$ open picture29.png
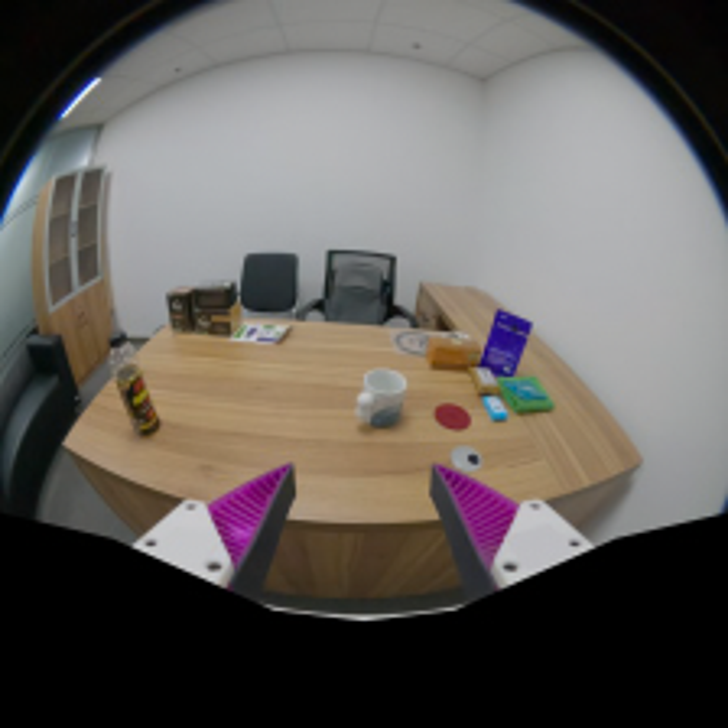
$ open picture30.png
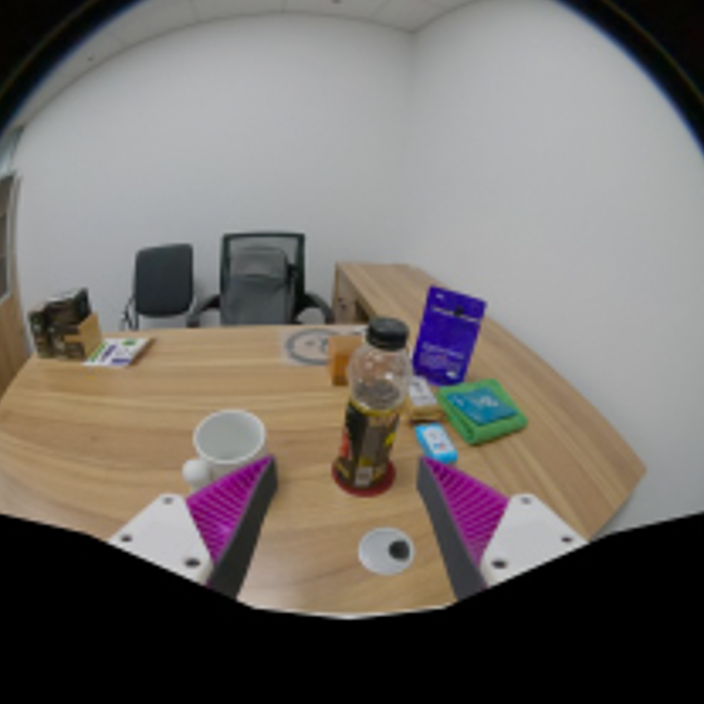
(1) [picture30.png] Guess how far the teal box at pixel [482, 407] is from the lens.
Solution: about 1.7 feet
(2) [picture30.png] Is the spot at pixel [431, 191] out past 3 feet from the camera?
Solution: yes
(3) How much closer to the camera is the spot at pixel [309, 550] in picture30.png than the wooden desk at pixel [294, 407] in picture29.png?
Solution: 1.1 feet
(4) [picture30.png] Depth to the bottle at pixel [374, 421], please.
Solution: about 1.0 feet
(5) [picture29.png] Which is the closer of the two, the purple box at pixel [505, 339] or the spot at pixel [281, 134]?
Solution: the purple box at pixel [505, 339]
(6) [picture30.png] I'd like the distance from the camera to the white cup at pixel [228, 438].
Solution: about 1.2 feet
